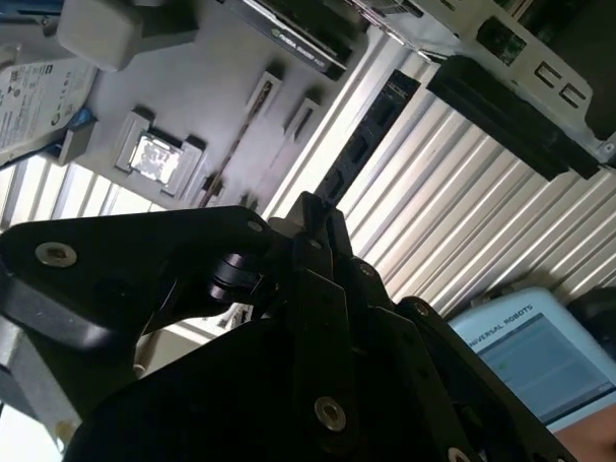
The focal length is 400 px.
Q: Camera distance of the spot at 387,324? Give it in m.
A: 0.092
Q: farther from camera: the spot at 100,398 or the spot at 21,163?
A: spot at 21,163
Q: Any idea how far the spot at 433,147 is from the spot at 21,163? Give it in m.
A: 0.368
Q: What is the direct line distance between the spot at 387,324 and the spot at 37,347? Give it in m.
A: 0.068
Q: how far behind the spot at 59,424, depth-wise, is the spot at 433,147? Give it in m.
A: 0.289
Q: how far away is the spot at 599,288 from the camera in this shot
Give it in m.
A: 0.425
